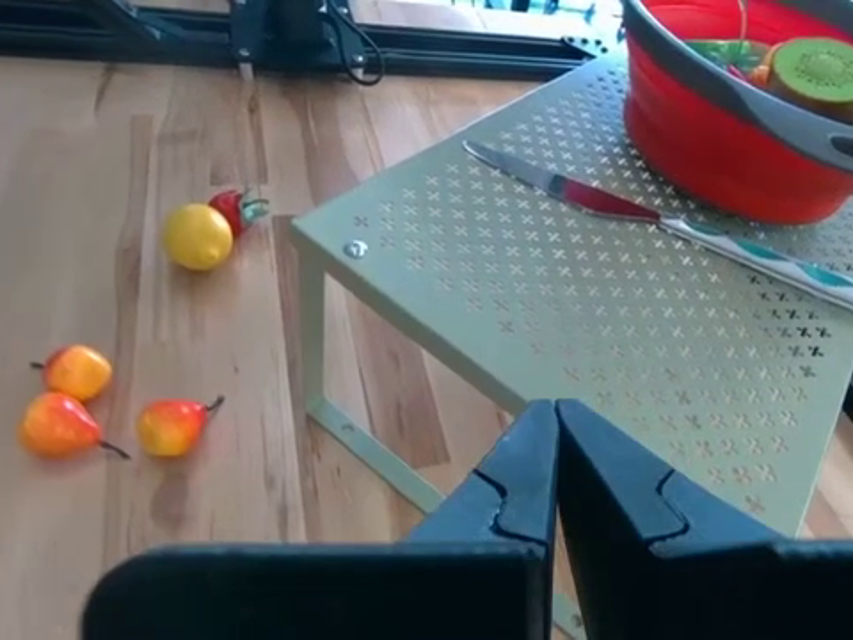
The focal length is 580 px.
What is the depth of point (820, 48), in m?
0.28
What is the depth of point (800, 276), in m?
0.29
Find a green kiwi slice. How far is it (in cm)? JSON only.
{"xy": [825, 79], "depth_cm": 27.1}
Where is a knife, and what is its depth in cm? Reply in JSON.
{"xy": [829, 285], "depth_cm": 28.7}
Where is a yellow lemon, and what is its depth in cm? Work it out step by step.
Location: (198, 230)
Opposite edges: (198, 205), (198, 269)
Apparent size = 269 - 205 = 64 px
Real size ≈ 4.4 cm
Distance from the camera = focal length · real size / apparent size = 580 · 4.4 / 64 = 39.9 cm
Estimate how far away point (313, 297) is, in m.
0.29
